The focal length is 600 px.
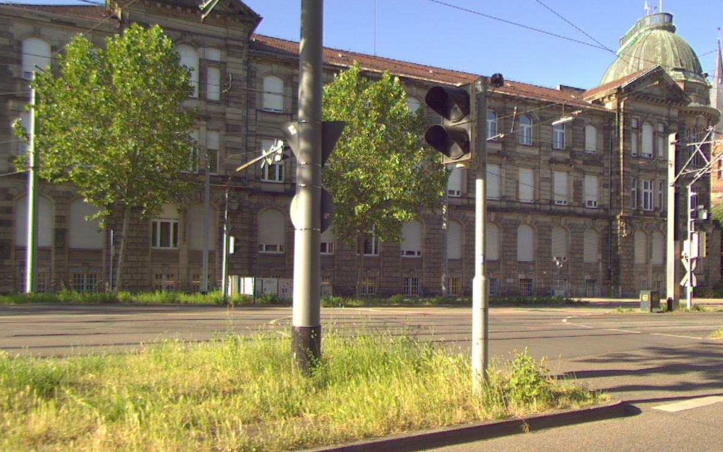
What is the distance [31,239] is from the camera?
90.4ft

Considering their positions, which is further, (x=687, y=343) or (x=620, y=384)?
(x=687, y=343)

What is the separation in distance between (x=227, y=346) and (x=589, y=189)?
49595 millimetres

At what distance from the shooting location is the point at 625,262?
51.1 meters

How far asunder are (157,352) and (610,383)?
5.86m

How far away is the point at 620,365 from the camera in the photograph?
8.91 m

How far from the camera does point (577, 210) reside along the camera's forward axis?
5037cm

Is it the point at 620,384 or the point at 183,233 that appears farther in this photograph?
the point at 183,233

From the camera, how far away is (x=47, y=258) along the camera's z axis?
112 ft

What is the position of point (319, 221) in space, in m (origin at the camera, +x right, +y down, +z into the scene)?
(-0.52, -0.05, 7.29)

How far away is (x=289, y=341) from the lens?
675 cm

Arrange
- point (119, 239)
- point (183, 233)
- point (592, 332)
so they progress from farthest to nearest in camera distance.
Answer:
1. point (183, 233)
2. point (119, 239)
3. point (592, 332)

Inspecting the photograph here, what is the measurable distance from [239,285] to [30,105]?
41.0 ft

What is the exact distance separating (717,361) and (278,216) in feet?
107

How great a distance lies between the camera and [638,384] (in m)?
7.58

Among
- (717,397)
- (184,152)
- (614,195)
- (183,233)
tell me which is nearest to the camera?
(717,397)

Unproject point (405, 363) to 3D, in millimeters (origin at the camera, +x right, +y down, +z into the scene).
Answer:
(459, 1374, 6113)

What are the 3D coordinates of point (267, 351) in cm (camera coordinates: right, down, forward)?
(-118, 152, 745)

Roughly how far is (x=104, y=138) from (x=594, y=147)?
39.7 metres

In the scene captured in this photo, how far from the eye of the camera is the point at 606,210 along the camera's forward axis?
51450 mm

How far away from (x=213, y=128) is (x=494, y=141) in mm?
21918

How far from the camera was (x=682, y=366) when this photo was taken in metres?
8.99

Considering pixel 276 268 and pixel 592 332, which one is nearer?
pixel 592 332
